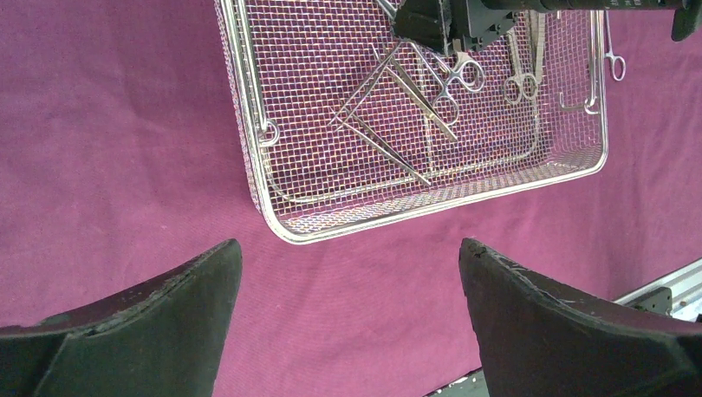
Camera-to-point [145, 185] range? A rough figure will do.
around 10 inches
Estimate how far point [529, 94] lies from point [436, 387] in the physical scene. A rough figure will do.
around 13 inches
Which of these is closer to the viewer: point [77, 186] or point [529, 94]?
point [77, 186]
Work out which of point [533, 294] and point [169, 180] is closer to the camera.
point [533, 294]
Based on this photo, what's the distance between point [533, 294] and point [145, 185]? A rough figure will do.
around 10 inches
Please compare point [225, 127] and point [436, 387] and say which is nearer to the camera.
point [225, 127]
